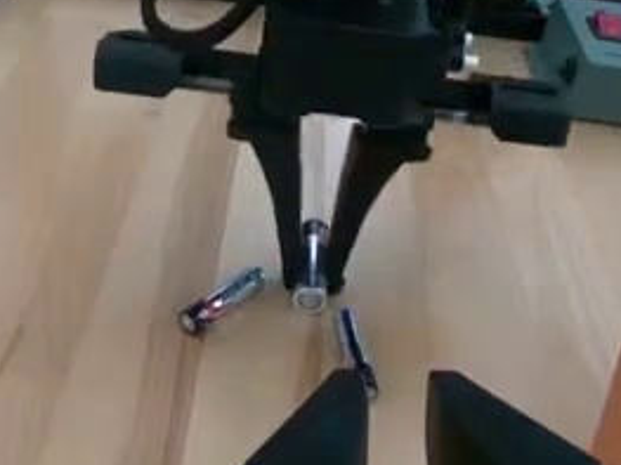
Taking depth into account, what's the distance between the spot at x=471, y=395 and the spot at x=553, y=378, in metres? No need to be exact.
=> About 0.23 metres apart.
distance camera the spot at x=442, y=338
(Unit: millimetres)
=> Roughly 318 millimetres.
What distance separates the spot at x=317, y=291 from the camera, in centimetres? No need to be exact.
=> It's 32 centimetres away.
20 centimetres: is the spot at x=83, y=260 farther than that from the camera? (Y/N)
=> Y
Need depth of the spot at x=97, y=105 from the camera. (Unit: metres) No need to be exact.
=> That's 0.43 metres.
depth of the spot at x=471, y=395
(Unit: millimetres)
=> I'd estimate 94 millimetres.
